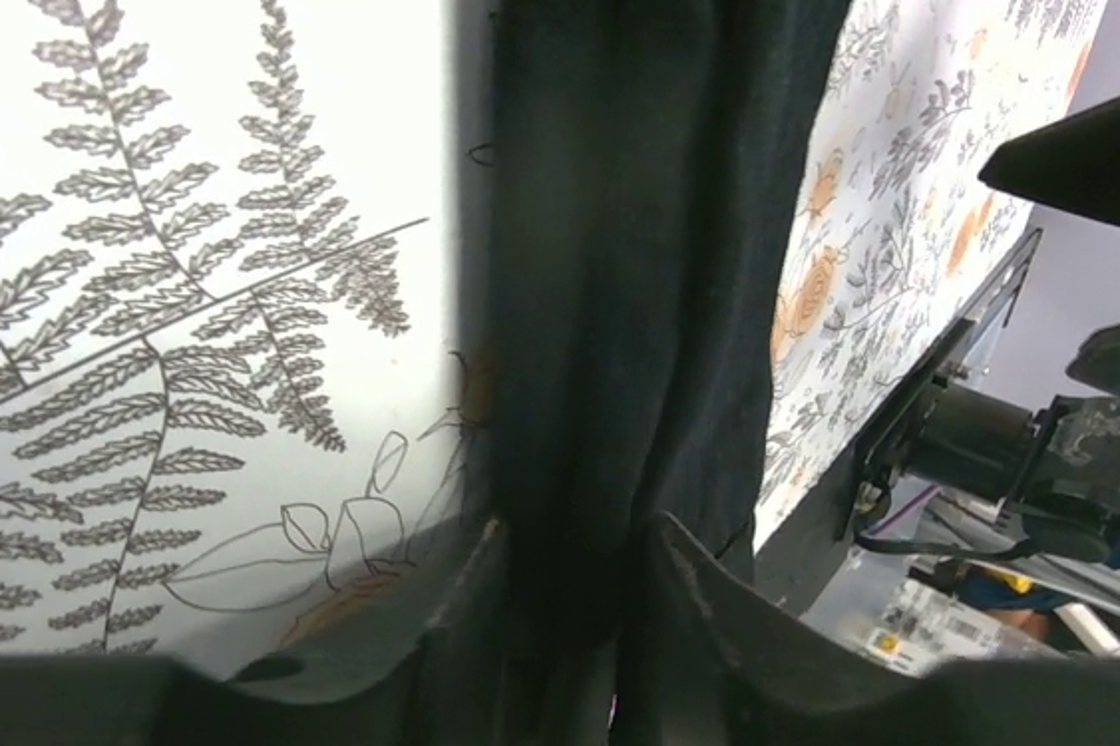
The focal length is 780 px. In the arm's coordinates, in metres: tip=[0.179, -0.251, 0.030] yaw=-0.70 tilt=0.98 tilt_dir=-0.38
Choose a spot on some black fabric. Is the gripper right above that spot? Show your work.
Black fabric: at (663, 70)
Spot straight below the gripper: (519, 498)
Error right in the image ≈ 0.017 m
Error up in the image ≈ 0.079 m
Image right, in the arm's axes = (cos(yaw), sin(yaw)) = (cos(-0.70), sin(-0.70)) = (0.765, -0.644)
Image up, in the arm's axes = (-sin(yaw), cos(yaw)) = (0.644, 0.765)
Move = error right × image right + error up × image up = 0.017 × (0.765, -0.644) + 0.079 × (0.644, 0.765) = (0.064, 0.049) m
Target = tip + move = (0.179, -0.251) + (0.064, 0.049) = (0.243, -0.202) m
Distance to move = √(0.064² + 0.049²) = 0.081 m
Lined up (within 0.02 m)? 0.081 ≥ 0.02, so no
